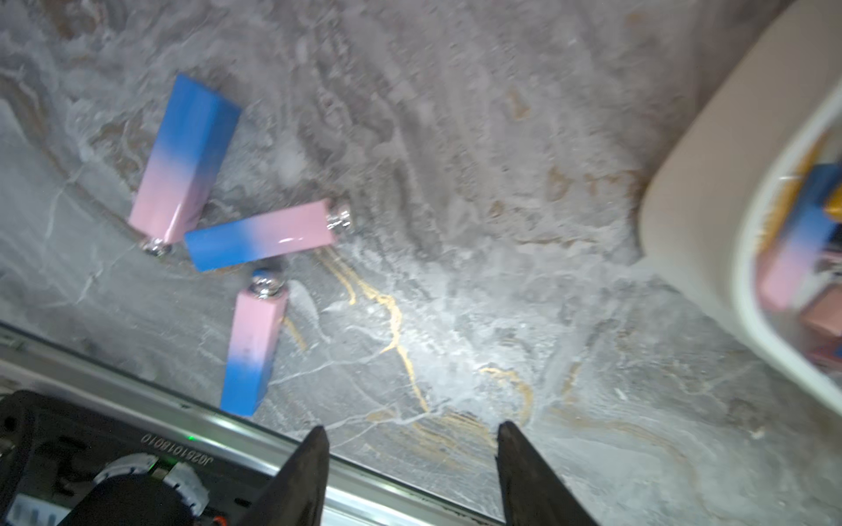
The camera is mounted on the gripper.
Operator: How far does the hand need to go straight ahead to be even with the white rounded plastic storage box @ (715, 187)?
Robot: around 5.2 cm
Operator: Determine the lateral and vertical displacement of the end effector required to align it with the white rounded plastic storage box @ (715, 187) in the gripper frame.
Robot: right by 11.6 cm, then up by 6.3 cm
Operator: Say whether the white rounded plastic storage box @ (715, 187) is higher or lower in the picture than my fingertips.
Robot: higher
